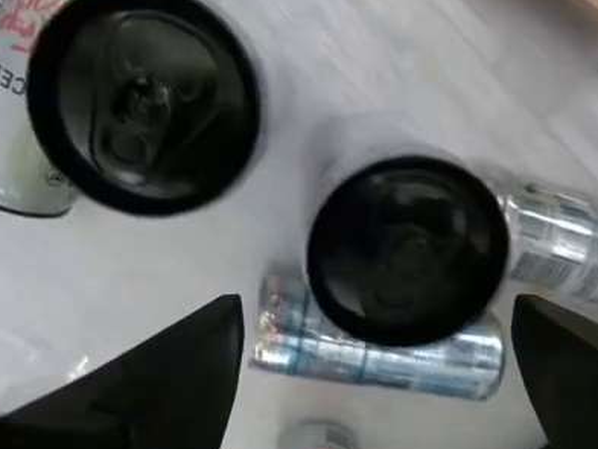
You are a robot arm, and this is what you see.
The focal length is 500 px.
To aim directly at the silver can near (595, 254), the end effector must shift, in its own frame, down.
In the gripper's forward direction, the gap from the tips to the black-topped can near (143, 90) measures 22 mm.
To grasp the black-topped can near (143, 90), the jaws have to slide left.
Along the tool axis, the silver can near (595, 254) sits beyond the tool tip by 127 mm.
